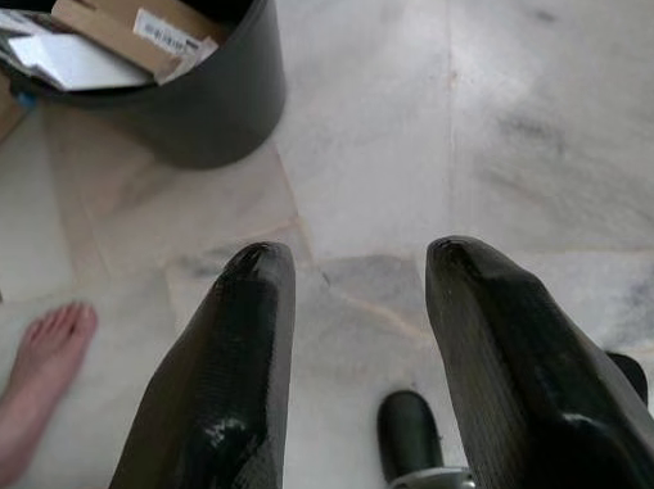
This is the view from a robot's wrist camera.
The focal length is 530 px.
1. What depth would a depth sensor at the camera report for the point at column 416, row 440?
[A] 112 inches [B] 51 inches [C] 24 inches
[C]
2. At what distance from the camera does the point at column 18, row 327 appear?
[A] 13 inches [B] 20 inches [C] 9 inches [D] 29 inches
[D]
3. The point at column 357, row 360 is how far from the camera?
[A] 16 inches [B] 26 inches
[B]
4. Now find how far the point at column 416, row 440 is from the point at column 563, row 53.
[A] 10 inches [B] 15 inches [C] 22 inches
[C]
